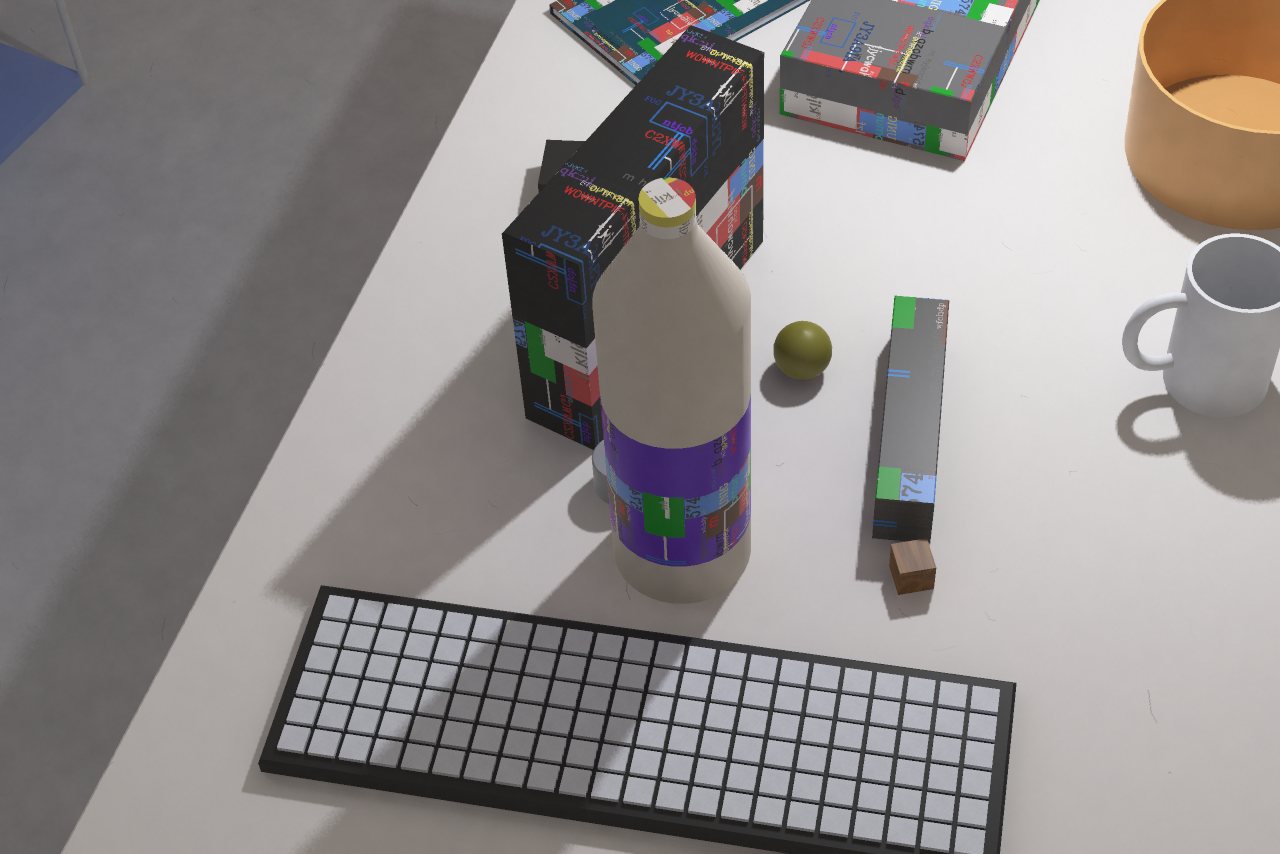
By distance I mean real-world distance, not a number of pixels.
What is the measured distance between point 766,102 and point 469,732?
59.6 cm

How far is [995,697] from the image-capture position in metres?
1.25

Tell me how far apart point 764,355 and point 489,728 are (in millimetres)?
350

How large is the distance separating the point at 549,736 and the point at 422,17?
1.74 m

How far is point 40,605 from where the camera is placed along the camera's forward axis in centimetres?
221.7

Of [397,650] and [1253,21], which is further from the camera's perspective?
[1253,21]

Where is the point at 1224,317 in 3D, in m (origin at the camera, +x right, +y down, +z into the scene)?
(0.368, -0.069, 1.324)

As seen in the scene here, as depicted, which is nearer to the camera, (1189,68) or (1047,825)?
(1047,825)

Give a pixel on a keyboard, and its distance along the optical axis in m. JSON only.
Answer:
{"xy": [643, 729], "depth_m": 1.242}

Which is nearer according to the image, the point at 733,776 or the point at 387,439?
the point at 733,776

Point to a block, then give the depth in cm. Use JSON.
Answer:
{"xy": [912, 566], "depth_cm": 130.1}

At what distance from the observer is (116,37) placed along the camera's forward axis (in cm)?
280.0

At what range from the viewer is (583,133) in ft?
5.23

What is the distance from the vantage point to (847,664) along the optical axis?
49.93 inches

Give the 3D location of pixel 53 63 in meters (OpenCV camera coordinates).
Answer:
(-0.765, -0.474, 2.746)

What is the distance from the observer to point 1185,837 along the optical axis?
120.2 centimetres

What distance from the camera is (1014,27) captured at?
1.60 metres

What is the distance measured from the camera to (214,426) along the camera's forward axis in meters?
2.36

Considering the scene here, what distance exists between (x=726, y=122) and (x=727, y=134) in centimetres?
1.1
